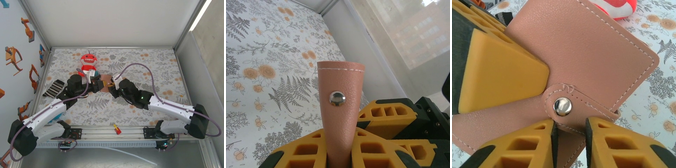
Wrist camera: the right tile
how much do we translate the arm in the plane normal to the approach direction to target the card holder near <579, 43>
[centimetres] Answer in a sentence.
To point right at the card holder near <579, 43>, I need to shift 0.4 centimetres to the right and 4.4 centimetres up.
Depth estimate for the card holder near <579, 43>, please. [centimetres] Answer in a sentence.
The camera sees the card holder near <579, 43> at a depth of 8.4 centimetres.
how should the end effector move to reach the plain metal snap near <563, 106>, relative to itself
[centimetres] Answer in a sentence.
My fingers reach the plain metal snap near <563, 106> once I move 0.5 centimetres to the left, 1.6 centimetres up and 0.2 centimetres back.
